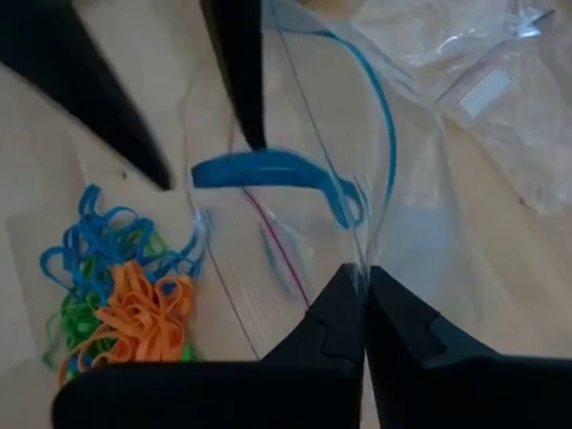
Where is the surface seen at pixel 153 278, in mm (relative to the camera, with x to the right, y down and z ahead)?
(-111, 54, 338)

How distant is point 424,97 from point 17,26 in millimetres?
335

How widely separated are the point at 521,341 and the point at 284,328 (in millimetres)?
188

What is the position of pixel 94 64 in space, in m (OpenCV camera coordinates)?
(-0.042, -0.033, 0.089)

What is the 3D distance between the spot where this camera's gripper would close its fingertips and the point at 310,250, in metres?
0.227

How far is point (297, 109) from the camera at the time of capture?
0.370 meters

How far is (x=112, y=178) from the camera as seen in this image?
1.268 feet

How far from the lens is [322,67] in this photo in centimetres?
38.0

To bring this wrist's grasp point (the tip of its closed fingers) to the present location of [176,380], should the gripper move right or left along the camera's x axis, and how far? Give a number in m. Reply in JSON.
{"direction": "left", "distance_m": 0.030}

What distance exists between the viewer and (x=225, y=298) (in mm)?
336

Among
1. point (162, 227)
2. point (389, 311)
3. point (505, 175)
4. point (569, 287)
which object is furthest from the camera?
point (162, 227)

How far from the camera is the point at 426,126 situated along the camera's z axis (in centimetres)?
34.4

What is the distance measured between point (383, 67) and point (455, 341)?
1.163ft

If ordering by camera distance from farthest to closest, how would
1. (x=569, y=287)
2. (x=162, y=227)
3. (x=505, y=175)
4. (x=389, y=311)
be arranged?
(x=162, y=227), (x=505, y=175), (x=569, y=287), (x=389, y=311)

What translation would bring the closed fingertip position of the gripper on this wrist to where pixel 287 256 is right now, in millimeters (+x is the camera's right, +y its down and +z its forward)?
(-18, 17, 229)

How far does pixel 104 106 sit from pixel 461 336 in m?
0.091

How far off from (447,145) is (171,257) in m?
0.266

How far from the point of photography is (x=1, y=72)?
44.4 centimetres

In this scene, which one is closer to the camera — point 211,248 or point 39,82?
point 39,82

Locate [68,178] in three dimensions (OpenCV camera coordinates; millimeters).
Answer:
(-210, -35, 395)

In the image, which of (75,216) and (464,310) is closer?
(464,310)

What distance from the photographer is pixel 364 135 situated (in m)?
0.352

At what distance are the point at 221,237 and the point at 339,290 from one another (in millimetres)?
275

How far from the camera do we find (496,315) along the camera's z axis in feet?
0.965

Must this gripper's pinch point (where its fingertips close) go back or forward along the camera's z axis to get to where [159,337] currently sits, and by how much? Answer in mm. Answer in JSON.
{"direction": "forward", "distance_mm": 196}

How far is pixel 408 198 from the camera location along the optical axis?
1.087 feet
